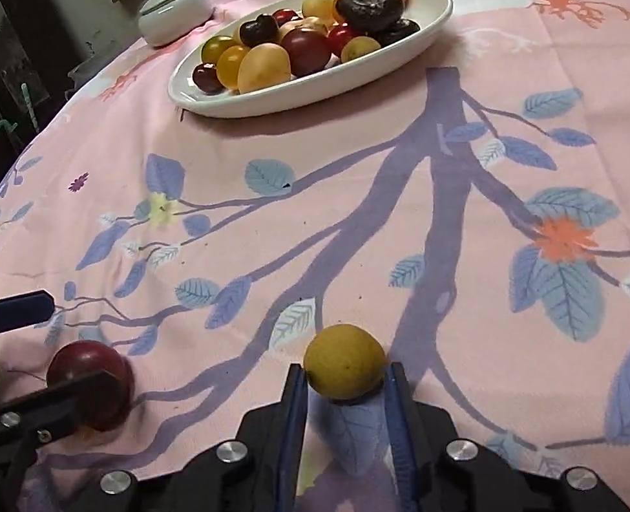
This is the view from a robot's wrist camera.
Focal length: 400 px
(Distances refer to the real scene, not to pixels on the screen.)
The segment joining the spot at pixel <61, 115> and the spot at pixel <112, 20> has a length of 45.3in.
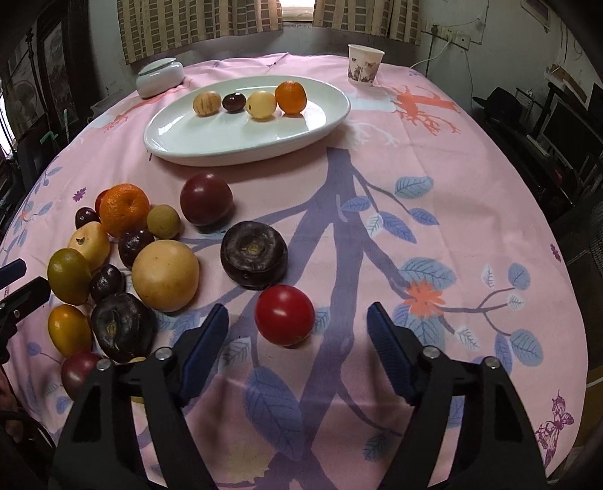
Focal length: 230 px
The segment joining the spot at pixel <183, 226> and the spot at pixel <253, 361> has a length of 4.6in.
